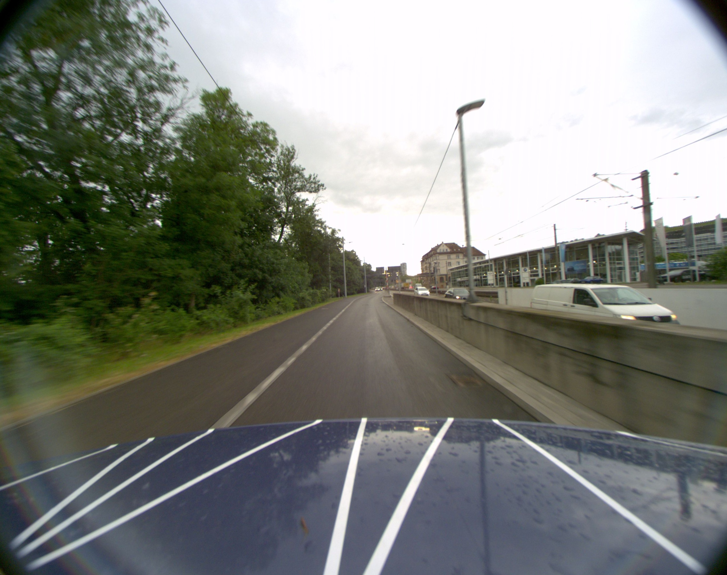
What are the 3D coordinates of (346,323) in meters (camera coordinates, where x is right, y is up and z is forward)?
(-0.93, -1.64, 12.61)

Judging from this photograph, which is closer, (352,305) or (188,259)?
(188,259)

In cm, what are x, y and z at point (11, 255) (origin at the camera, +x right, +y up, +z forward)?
(-1026, 102, 741)

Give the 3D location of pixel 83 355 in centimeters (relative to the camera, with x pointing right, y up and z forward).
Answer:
(-607, -140, 551)

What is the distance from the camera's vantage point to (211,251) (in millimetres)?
16760

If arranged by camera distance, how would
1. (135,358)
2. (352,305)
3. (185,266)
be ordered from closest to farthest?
(135,358)
(185,266)
(352,305)

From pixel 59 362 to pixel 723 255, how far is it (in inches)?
2120

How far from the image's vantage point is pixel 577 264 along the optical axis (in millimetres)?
54189

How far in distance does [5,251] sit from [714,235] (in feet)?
192

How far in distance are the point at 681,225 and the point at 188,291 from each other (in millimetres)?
52568

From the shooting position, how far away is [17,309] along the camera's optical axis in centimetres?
911

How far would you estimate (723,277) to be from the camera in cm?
3039

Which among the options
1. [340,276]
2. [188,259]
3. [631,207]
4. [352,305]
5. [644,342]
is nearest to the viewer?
[644,342]

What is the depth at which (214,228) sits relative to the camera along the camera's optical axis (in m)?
13.1

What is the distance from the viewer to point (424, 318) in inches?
413

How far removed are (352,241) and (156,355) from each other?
132 feet

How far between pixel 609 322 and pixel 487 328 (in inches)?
297

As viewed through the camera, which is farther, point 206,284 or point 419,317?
point 206,284

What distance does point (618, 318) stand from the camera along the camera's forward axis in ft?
30.4

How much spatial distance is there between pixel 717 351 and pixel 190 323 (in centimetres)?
1667

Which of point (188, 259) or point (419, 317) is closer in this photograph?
point (419, 317)

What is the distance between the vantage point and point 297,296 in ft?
79.2

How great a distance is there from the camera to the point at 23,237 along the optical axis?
297 inches
